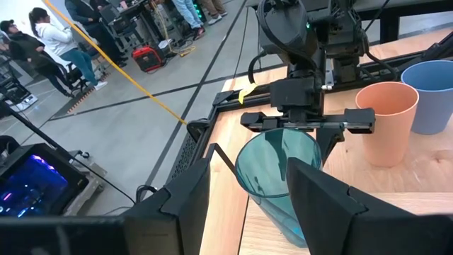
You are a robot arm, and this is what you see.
The teal tumbler: nearer than 10 inches to the end effector's fingertips? Yes or no? yes
In this picture, the orange cup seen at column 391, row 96 is left of the gripper or right? right
Distance the end effector must still advance to draw level with the orange cup? approximately 10 inches
